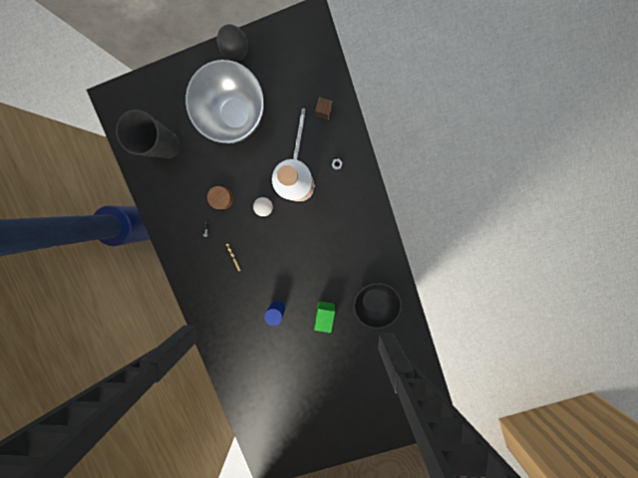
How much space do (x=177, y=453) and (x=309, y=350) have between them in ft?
1.419

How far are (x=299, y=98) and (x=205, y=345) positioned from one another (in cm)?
59.8

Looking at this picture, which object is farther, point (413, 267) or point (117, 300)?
point (413, 267)

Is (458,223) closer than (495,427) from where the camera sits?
Yes

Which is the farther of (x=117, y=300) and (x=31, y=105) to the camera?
(x=31, y=105)

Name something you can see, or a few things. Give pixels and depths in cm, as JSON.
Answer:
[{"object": "cylinder", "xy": [274, 313], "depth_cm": 52.7}, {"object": "bowl", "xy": [224, 102], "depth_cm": 51.9}, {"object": "pencil", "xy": [299, 133], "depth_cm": 52.0}, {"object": "bottle", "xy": [290, 178], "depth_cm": 36.8}, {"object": "block", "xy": [324, 317], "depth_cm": 52.9}, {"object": "cube", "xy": [323, 108], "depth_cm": 49.4}]

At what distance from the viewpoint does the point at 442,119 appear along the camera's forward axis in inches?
48.35

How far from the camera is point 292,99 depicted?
1.702 feet

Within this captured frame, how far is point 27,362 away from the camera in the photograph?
1.346ft

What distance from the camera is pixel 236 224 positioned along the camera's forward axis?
55.4 centimetres

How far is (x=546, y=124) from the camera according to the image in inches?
48.03

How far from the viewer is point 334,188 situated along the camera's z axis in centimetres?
54.0

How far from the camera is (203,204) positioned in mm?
550

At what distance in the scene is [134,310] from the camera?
0.637 m

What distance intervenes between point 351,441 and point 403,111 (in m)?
1.334

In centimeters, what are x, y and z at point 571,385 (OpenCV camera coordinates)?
(141.1, 82.1, 138.5)

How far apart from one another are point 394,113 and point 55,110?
5.642 feet

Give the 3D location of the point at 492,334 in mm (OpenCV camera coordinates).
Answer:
(953, 521, 1359)
